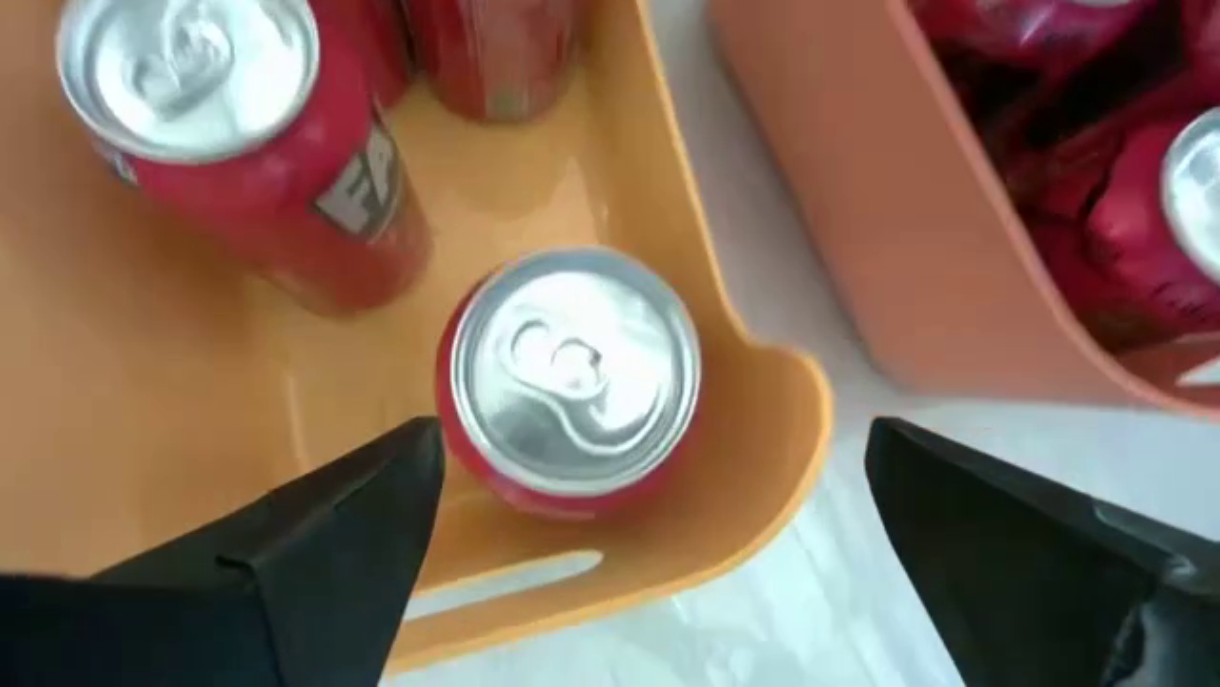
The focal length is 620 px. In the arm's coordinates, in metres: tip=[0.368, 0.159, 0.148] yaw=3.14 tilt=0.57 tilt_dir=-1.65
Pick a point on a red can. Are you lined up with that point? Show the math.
Red can: pixel (572, 373)
Where the gripper would land: (653, 457)
Gap right in the picture ≈ -0.017 m
Gap up in the picture ≈ 0.018 m
Picture right, in the arm's axes = (cos(yaw), sin(yaw)) = (cos(3.14), sin(3.14)) = (-1.000, 0.002)
Picture up, in the arm's axes = (-sin(yaw), cos(yaw)) = (-0.002, -1.000)
Move = gap right × picture right + gap up × picture up = -0.017 × (-1.000, 0.002) + 0.018 × (-0.002, -1.000) = (0.017, -0.018) m
New position = tip + move = (0.368, 0.159) + (0.017, -0.018) = (0.385, 0.141) m
Distance to move = √(0.017² + (-0.018)²) = 0.025 m
Lined up (within 0.02 m)? 0.025 ≥ 0.02, so no
